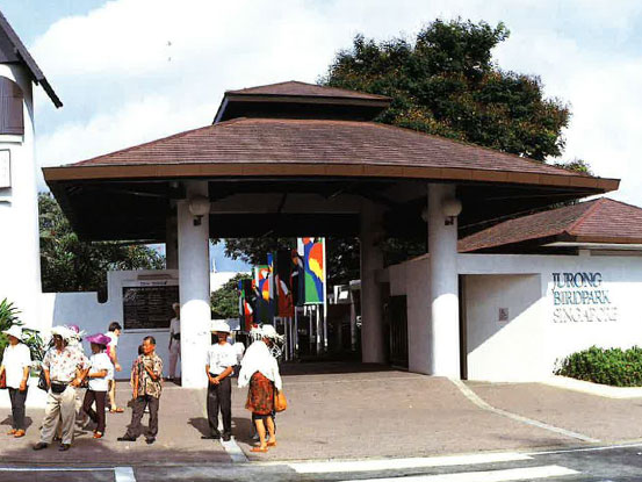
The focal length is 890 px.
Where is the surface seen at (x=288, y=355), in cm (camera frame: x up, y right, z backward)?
(-394, -111, -3038)

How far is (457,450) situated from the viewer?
12181 millimetres

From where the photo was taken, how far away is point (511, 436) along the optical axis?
1321 cm

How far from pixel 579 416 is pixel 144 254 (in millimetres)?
33513

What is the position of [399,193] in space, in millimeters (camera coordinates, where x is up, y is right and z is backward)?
(1208, 2004, -22461)

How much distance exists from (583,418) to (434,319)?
16.1ft

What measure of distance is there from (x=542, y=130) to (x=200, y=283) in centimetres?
1589

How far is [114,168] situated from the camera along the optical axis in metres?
16.5

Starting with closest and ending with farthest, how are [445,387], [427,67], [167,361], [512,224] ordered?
1. [445,387]
2. [167,361]
3. [512,224]
4. [427,67]

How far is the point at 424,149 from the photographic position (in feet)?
64.5

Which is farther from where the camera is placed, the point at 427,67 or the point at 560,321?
the point at 427,67

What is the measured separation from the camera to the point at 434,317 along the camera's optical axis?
19.0m

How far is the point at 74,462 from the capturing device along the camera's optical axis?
11.3 m

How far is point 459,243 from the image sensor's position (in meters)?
26.5

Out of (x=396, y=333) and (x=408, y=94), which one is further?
(x=408, y=94)

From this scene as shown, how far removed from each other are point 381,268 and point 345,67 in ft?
33.1

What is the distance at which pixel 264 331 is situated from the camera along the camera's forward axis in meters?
12.5

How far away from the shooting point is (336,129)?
70.1 feet

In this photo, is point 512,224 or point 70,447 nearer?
point 70,447

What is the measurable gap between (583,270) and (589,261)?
269 millimetres

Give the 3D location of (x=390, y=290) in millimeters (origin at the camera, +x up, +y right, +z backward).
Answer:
(-1283, 1790, -22745)

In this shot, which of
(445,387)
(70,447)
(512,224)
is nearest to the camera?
(70,447)

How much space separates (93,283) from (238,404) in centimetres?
2488
